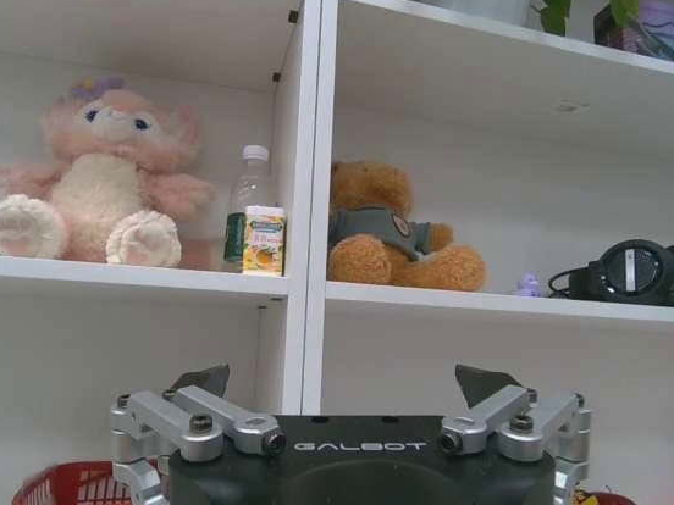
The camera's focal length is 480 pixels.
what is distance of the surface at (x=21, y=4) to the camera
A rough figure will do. 57 centimeters
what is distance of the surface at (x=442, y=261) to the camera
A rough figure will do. 59 centimeters
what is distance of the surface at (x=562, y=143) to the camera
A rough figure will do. 91 centimeters
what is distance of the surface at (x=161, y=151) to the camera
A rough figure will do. 60 centimeters
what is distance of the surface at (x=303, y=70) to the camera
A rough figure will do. 53 centimeters
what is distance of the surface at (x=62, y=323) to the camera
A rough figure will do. 63 centimeters
